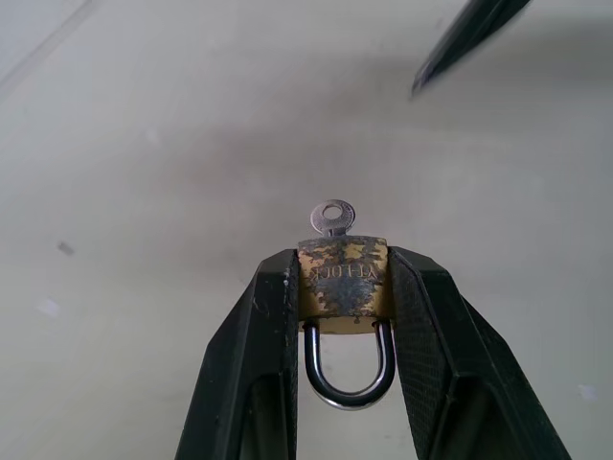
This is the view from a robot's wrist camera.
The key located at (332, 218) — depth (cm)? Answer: 10.9 centimetres
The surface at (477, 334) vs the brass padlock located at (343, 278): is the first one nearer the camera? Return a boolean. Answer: true
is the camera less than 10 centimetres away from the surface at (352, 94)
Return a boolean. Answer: false
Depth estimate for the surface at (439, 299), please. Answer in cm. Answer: 7.1 centimetres
